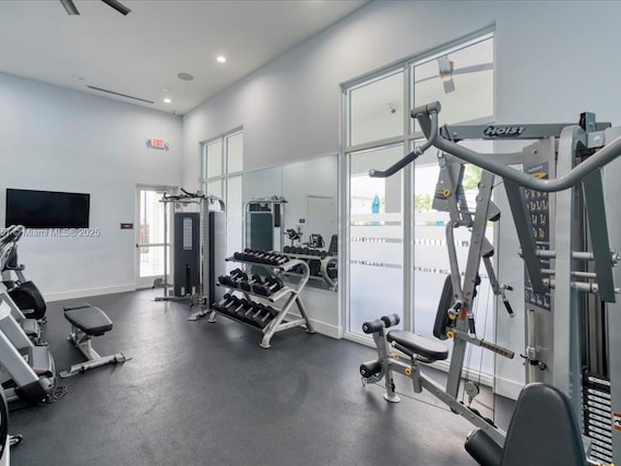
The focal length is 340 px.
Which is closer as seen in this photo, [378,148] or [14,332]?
[14,332]

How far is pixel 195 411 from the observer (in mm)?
2487

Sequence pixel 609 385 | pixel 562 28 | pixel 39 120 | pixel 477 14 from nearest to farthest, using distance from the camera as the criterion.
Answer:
pixel 609 385, pixel 562 28, pixel 477 14, pixel 39 120

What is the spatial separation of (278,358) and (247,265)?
2288 mm

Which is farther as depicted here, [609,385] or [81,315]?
[81,315]

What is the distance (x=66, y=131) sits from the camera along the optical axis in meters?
6.20

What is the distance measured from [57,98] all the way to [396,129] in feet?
20.4

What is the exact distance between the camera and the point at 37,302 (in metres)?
4.07

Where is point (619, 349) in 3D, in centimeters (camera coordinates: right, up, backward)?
(152, -58, -165)

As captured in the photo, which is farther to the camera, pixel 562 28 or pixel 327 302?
pixel 327 302

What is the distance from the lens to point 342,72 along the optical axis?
4.06 metres

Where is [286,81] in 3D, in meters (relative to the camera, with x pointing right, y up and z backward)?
(-0.34, 2.18, -4.82)

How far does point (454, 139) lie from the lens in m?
1.65

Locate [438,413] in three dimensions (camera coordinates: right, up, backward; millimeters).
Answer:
(949, -1339, -2491)

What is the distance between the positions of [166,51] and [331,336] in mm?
4616

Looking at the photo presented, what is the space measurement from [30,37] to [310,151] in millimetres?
4080

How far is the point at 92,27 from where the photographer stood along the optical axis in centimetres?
426

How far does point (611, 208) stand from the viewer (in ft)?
5.45

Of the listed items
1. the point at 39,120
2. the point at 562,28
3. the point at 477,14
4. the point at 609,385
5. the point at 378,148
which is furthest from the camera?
the point at 39,120

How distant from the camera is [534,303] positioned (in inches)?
70.9

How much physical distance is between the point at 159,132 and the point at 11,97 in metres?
2.46

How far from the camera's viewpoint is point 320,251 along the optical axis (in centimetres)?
434

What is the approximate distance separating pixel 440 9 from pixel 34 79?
261 inches
